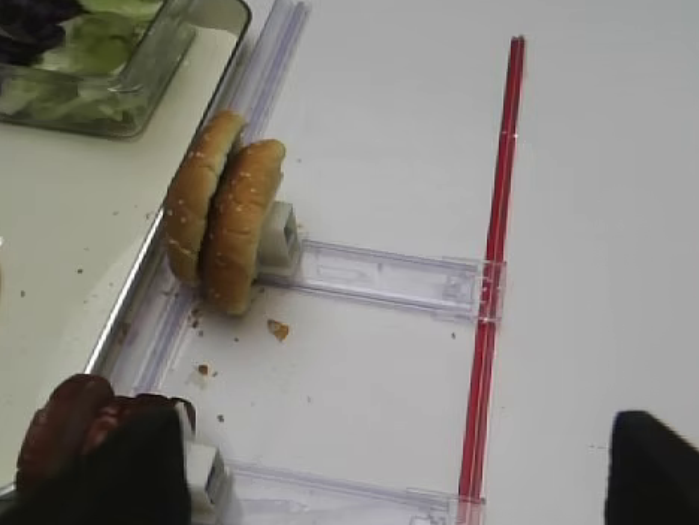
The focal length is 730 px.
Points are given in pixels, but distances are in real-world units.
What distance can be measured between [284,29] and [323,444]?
322 millimetres

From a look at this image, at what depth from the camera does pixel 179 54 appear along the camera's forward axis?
0.510 metres

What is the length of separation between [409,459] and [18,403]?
7.51 inches

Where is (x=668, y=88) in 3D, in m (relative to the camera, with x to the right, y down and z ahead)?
(0.223, -0.121, 0.500)

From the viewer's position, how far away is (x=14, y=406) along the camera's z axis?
365mm

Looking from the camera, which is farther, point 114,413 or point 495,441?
point 495,441

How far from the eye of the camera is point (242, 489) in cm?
33.9

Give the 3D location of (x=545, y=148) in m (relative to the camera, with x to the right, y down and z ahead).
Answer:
(0.127, -0.074, 0.466)

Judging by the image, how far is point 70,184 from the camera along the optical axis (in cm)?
44.9

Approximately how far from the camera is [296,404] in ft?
1.190

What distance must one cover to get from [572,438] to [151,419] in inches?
11.05

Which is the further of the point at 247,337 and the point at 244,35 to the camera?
the point at 244,35

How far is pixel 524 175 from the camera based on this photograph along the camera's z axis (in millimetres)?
453

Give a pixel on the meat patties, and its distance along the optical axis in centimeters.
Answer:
(67, 430), 28.2 centimeters

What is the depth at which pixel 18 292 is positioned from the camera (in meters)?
0.403

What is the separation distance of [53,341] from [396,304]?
0.583 ft

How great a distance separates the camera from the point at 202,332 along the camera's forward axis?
1.276ft

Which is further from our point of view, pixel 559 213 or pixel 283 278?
pixel 559 213
